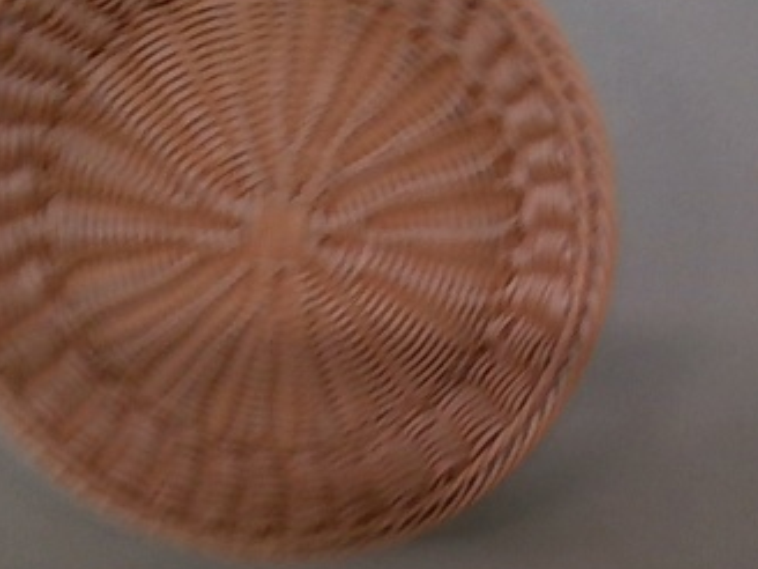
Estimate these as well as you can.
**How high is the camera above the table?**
44.1 cm

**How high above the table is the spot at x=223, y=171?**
1.6 cm

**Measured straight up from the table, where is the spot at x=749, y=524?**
0.0 cm

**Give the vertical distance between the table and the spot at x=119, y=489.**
4.7 cm

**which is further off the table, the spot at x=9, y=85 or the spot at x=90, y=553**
the spot at x=9, y=85

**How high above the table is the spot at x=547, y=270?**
3.2 cm

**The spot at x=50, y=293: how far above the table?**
1.6 cm

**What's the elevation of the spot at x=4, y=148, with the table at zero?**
2.8 cm

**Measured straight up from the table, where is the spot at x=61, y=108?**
1.5 cm

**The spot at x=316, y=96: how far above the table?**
1.6 cm

